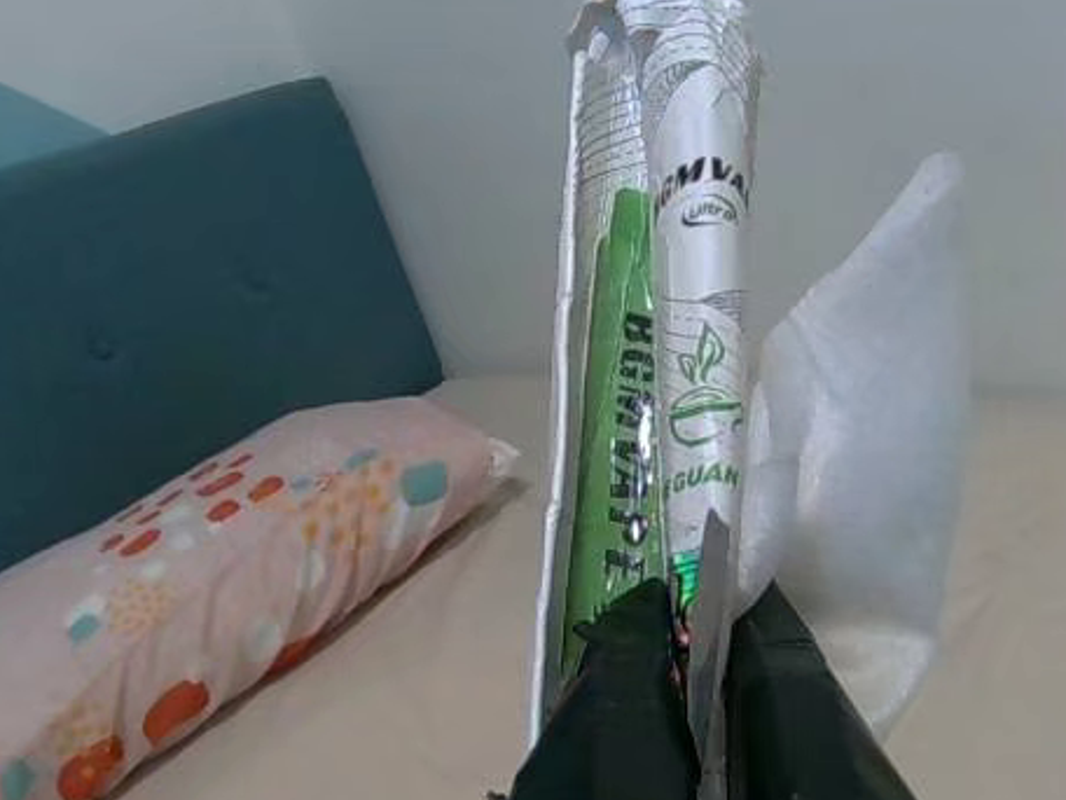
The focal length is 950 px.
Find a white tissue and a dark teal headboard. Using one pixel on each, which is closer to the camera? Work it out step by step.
White tissue: pixel (863, 382), depth: about 10.2 cm
Dark teal headboard: pixel (33, 354), depth: about 101.4 cm
Comparison: 10.2 < 101.4
Closer: white tissue
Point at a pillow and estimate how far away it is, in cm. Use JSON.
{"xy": [106, 646], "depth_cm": 76.3}
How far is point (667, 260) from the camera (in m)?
0.115
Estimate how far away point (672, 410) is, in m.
0.106
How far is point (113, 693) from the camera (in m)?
0.759
